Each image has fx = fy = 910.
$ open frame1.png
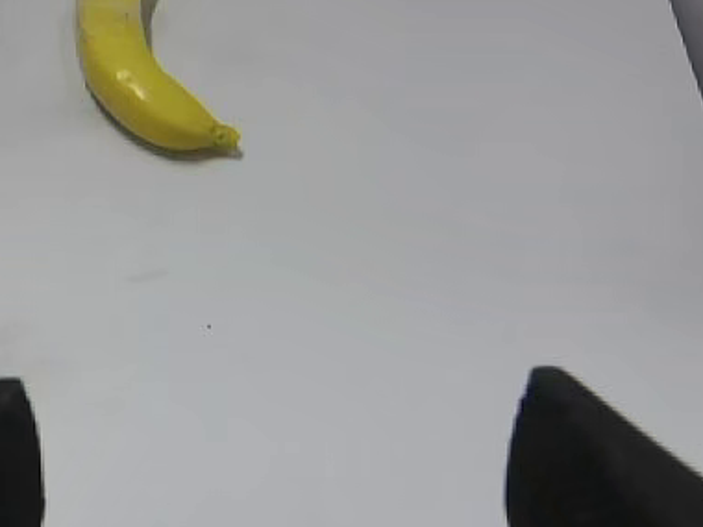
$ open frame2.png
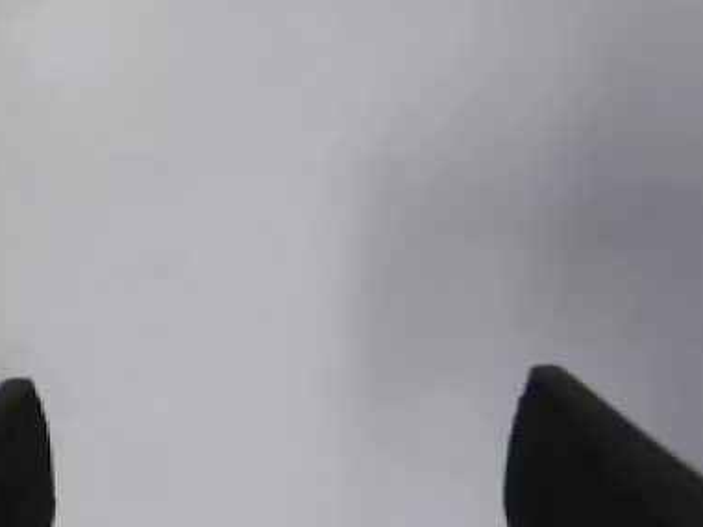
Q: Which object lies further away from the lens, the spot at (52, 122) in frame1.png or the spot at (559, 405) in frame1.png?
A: the spot at (52, 122) in frame1.png
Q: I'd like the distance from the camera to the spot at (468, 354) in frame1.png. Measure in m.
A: approx. 0.415 metres
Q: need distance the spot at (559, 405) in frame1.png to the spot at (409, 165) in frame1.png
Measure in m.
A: approx. 0.382 metres
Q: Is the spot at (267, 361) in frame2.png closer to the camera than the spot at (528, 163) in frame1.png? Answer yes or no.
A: yes
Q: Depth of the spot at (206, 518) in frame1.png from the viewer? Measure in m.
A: approx. 0.350 metres
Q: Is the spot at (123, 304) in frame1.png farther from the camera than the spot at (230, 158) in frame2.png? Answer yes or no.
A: yes
